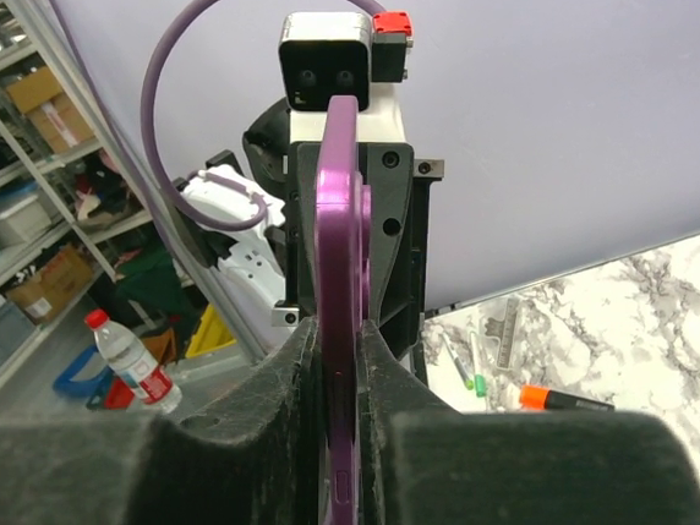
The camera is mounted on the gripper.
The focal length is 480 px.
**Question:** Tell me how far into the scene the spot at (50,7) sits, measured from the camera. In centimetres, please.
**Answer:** 63.1

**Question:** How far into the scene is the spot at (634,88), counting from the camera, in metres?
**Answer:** 0.666

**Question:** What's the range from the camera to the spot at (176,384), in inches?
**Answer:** 37.9

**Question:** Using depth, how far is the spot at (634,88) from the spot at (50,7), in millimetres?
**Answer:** 800

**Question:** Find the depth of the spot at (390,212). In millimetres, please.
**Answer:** 212

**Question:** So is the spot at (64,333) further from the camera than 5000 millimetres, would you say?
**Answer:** Nope.

